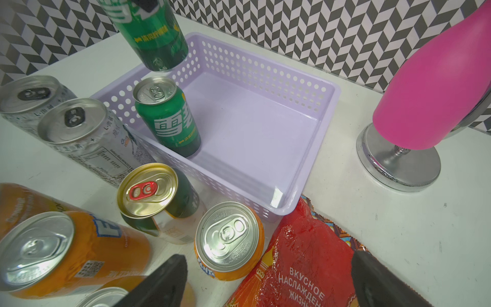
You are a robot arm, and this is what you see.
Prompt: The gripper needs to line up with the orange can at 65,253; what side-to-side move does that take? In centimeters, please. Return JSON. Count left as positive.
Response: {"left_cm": 15.5}

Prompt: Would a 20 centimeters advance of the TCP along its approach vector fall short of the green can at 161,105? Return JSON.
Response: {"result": false}

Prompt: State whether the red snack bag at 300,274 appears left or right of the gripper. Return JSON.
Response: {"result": "right"}

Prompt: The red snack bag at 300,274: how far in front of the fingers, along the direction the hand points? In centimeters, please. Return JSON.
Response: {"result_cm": 6.0}

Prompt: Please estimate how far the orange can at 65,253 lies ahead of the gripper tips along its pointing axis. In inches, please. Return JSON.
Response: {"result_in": 1.1}

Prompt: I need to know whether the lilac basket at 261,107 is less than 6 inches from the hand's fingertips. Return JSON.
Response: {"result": false}

